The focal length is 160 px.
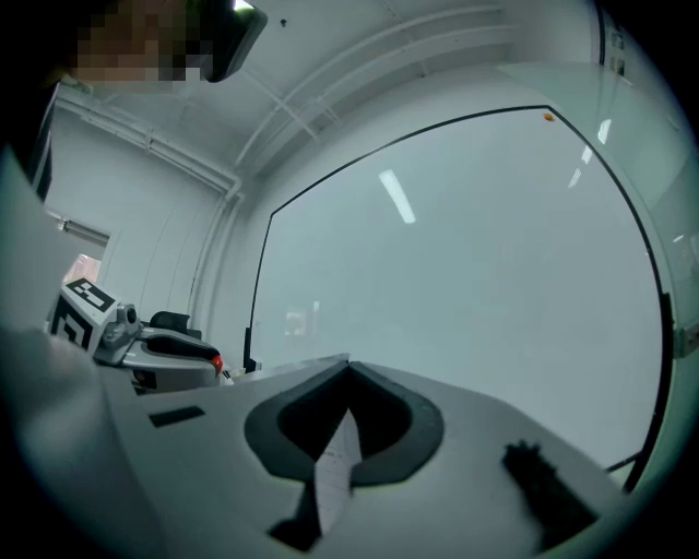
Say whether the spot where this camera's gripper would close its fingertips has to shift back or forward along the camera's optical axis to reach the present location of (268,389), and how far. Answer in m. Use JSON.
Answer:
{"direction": "back", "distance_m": 0.039}

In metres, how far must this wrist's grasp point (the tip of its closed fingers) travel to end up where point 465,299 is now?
0.238

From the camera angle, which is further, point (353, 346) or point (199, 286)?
point (199, 286)

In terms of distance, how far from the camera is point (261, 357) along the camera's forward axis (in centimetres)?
52.4

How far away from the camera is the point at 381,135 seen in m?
0.966

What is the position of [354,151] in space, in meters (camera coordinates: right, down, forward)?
(0.017, -1.001, 1.086)

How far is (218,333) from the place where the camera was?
1.565 metres

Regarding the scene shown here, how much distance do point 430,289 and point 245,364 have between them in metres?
0.727

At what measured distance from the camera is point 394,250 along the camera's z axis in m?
0.336

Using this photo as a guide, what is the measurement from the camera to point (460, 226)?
0.271 meters

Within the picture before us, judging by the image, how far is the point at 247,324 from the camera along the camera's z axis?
4.201 feet

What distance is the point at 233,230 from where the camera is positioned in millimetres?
1906

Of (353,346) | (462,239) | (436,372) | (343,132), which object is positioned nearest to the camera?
(436,372)

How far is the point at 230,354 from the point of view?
137.3 centimetres

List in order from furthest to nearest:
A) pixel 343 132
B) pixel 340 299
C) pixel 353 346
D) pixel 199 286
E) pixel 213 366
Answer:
pixel 199 286, pixel 343 132, pixel 340 299, pixel 353 346, pixel 213 366

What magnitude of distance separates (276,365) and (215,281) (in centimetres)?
185.9

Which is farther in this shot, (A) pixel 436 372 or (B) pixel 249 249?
(B) pixel 249 249

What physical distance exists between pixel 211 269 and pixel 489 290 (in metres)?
2.363

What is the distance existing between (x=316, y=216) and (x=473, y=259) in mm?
468

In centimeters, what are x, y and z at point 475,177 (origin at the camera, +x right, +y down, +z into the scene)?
(26.1, -21.8, 26.7)

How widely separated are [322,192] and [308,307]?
40.7 cm

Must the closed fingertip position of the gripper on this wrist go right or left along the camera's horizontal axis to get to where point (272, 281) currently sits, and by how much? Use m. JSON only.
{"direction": "left", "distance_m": 0.293}

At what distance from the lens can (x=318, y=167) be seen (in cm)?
131.4

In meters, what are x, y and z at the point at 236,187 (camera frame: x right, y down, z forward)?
(-1.427, -1.154, 1.634)

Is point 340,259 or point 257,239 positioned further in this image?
point 257,239

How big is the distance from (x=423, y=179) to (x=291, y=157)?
2373 millimetres

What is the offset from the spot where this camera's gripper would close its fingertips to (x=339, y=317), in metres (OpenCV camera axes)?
(-0.023, 0.031, 0.267)
